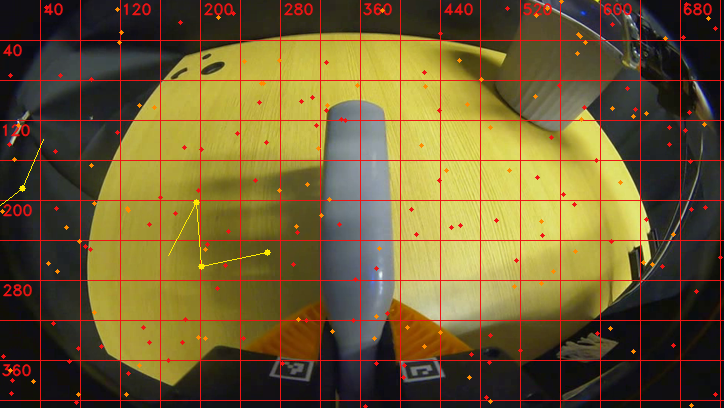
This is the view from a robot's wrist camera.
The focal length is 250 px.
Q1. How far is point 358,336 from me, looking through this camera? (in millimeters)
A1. The camera sees point 358,336 at a depth of 83mm.

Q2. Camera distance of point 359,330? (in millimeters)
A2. Point 359,330 sits 83mm from the camera.

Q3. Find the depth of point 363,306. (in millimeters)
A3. From the lens, point 363,306 is about 81mm away.

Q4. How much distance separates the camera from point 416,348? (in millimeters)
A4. From the viewpoint of this photo, point 416,348 is 80mm away.

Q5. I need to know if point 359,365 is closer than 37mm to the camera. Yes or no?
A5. No.

